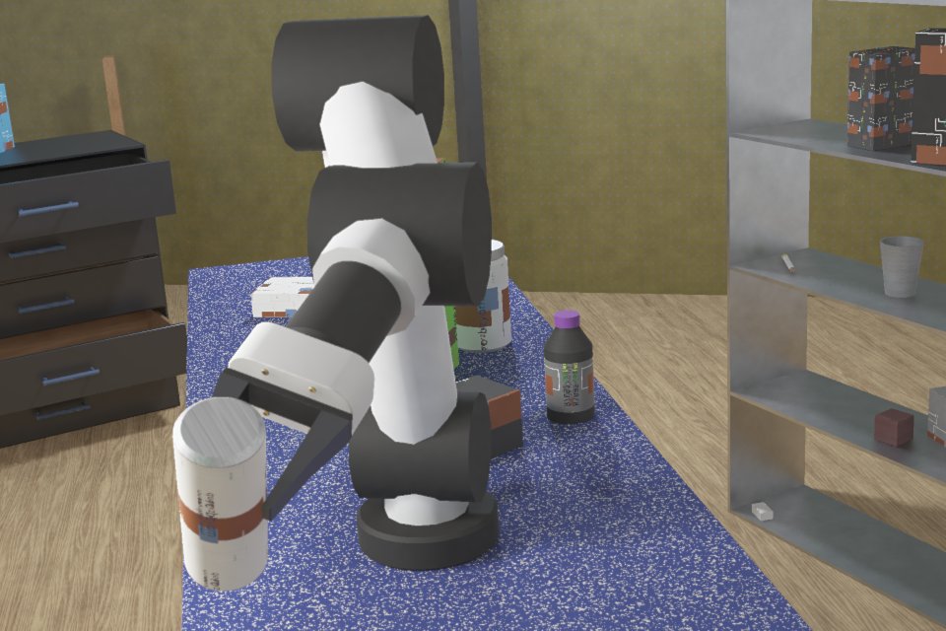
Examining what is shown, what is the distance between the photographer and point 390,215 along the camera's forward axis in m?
0.958

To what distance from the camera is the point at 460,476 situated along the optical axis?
48.84 inches

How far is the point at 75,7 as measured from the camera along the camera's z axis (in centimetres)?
442.4

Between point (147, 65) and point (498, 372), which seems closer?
point (498, 372)

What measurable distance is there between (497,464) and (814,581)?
3.820ft

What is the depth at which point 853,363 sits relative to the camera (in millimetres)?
3504

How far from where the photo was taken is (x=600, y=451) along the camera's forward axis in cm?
150.8

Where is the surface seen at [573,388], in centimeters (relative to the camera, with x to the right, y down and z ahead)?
(11.8, 8.6, 157.5)

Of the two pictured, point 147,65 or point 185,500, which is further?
point 147,65

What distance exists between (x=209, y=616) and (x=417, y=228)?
18.22 inches

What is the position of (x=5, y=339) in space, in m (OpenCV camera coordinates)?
(-1.182, 0.061, 3.384)

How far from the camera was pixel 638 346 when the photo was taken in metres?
3.734

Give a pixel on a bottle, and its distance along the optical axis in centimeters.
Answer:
[569, 372], 156.9 centimeters

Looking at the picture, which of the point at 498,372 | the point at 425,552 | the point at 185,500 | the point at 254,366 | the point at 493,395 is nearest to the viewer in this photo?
the point at 185,500

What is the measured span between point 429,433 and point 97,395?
7.605 feet

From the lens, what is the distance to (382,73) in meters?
1.037

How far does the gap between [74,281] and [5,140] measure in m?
0.404

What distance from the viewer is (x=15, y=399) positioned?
10.208 feet
